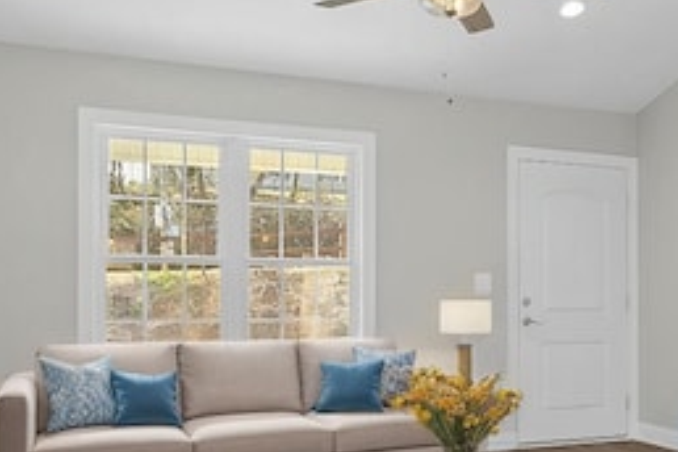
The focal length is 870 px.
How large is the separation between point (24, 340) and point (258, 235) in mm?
1518

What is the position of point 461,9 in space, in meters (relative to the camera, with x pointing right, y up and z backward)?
(0.47, 0.81, -3.36)

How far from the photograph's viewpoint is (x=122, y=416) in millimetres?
4727

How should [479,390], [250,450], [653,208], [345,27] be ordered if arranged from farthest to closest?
1. [653,208]
2. [345,27]
3. [250,450]
4. [479,390]

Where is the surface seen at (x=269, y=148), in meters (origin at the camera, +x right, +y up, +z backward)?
(-0.43, 0.49, -6.01)

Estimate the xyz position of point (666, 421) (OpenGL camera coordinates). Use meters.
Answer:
(2.41, -1.44, -6.06)

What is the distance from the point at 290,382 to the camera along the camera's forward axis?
204 inches

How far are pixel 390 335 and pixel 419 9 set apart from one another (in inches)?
84.9

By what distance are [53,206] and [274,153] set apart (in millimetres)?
1379

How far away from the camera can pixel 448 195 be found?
6.24 meters

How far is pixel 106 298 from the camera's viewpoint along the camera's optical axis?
564 centimetres

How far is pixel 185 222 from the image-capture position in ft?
19.1

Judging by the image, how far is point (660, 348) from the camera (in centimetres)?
617

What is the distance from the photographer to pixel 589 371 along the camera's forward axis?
638cm

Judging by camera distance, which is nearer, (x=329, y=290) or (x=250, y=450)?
(x=250, y=450)

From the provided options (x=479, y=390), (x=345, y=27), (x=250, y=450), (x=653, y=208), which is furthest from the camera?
(x=653, y=208)

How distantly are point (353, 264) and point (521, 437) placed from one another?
1753mm

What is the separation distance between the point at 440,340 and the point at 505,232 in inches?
36.9

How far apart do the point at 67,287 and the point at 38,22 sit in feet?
4.94

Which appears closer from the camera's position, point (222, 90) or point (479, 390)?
point (479, 390)

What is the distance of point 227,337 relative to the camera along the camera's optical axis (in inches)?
228

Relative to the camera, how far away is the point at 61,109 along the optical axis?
5.62 m
